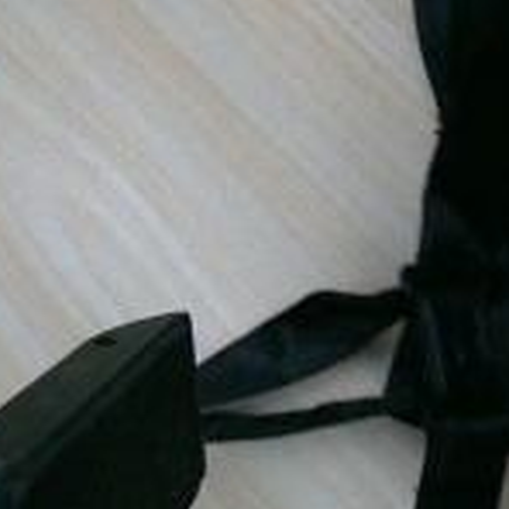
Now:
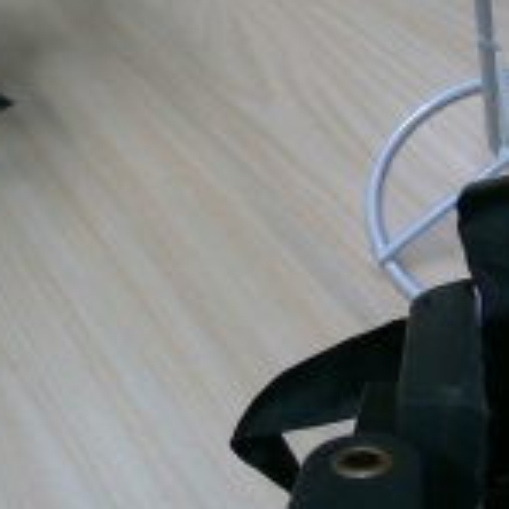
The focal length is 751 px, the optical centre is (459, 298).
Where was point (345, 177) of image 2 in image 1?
out of view
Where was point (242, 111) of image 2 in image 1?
out of view
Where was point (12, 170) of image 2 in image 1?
out of view
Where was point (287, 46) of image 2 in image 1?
out of view
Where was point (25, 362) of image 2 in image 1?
out of view
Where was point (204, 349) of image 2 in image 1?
out of view
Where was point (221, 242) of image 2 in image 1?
out of view
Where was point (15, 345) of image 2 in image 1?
out of view
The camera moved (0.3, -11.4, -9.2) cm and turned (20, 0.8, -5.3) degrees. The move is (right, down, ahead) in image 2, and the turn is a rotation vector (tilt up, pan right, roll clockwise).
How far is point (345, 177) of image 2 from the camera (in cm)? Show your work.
In image 1: out of view, so can't triangulate
Depth by eye ≈ 35.1 cm
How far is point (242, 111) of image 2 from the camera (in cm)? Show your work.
In image 1: out of view, so can't triangulate
Depth by eye ≈ 37.7 cm
